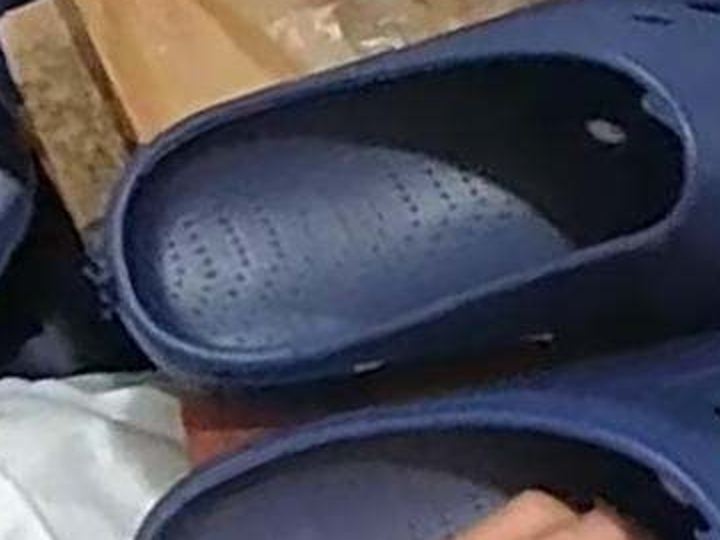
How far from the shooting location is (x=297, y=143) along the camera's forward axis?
1.445ft

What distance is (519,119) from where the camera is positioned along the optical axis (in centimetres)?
45.3

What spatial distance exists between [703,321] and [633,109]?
7.9 centimetres

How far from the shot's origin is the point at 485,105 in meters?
0.45

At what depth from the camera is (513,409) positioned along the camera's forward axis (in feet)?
1.25

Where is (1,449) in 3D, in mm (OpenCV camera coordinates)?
(-132, 66, 552)

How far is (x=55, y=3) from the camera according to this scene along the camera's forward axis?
52.7cm

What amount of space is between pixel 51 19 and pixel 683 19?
24.2 centimetres

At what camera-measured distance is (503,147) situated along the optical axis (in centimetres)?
45.8

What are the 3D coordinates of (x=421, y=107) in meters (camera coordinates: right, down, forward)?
(0.019, -0.052, 0.449)

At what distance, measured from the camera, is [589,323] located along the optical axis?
0.41 metres

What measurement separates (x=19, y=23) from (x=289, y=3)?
0.358ft

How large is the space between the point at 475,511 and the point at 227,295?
99 millimetres

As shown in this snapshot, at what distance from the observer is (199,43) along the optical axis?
19.02 inches

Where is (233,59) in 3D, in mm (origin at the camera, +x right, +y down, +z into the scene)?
(-42, -71, 480)

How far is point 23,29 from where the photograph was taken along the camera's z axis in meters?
0.53
